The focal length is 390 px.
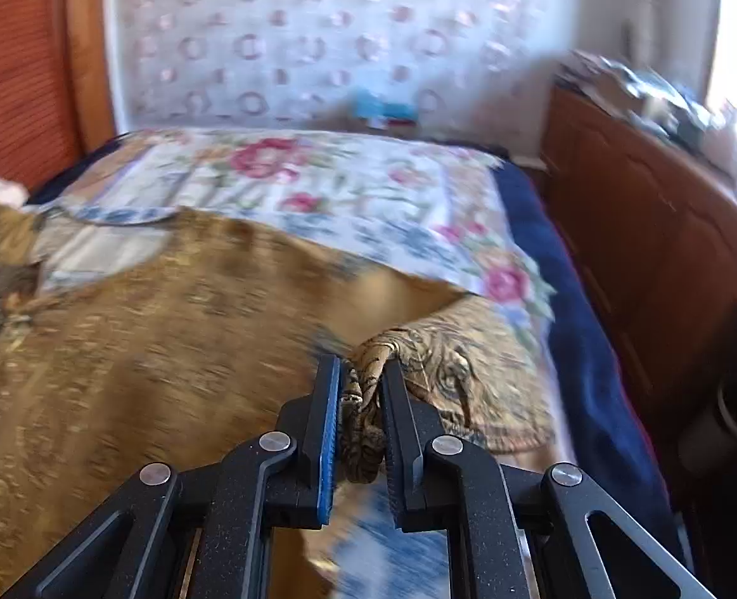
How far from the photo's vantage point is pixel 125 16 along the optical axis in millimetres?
1380

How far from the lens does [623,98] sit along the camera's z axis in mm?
1078

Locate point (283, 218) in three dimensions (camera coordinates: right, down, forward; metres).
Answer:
(-0.078, -0.074, 0.349)

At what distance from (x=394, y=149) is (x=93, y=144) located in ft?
3.68

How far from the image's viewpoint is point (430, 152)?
121.6 centimetres

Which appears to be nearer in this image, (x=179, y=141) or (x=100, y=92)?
(x=179, y=141)

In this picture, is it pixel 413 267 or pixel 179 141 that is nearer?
pixel 413 267

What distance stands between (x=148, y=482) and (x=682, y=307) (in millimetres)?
1223

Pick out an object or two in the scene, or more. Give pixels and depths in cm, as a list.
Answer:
- wooden cabinet (685, 238): 82.8 cm
- dark blue blanket (590, 354): 58.2 cm
- floral bedsheet (303, 188): 95.9 cm

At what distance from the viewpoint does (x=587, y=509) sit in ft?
0.18

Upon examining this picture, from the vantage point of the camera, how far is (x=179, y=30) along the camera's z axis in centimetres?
148.1

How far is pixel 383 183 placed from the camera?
1019 mm

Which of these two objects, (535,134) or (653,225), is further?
(535,134)

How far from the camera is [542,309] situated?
0.67 metres

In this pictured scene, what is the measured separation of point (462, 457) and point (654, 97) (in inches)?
61.12

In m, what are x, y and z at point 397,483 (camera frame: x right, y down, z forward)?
(0.006, 0.037, 0.071)

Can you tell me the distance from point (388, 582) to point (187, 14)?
221.0 centimetres

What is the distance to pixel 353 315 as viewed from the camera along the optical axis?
256 millimetres
